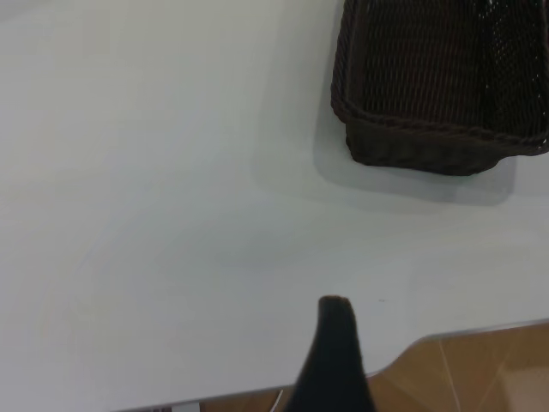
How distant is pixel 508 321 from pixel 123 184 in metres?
0.39

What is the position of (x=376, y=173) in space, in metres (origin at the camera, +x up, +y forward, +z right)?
(0.040, 0.548, 0.100)

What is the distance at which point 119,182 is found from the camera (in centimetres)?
54.2

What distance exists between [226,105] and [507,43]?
30.4 centimetres

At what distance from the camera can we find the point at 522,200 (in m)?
0.54

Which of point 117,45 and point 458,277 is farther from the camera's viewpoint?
point 117,45

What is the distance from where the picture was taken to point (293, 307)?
48.6 centimetres

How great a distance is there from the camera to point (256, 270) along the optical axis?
19.74 inches

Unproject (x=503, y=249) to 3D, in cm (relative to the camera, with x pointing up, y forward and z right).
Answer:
(-3.6, 51.3, 21.5)

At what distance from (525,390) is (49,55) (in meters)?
1.15

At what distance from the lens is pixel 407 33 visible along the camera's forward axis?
621mm

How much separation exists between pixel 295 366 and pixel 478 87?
0.36 metres

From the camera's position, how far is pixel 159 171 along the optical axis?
1.798 feet

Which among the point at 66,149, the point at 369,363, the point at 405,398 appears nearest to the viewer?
the point at 369,363

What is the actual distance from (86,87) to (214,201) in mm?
206

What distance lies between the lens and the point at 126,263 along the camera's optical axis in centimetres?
50.3

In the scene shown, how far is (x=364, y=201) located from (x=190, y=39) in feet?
0.95

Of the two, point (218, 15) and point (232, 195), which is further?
point (218, 15)

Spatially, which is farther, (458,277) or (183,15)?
(183,15)

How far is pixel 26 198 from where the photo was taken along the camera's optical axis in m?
0.53

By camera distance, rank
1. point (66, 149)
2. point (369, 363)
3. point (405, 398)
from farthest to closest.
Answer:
point (405, 398)
point (66, 149)
point (369, 363)

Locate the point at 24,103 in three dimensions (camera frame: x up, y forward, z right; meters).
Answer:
(0.120, 0.585, -0.282)

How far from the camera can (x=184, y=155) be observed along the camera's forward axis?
0.56 metres
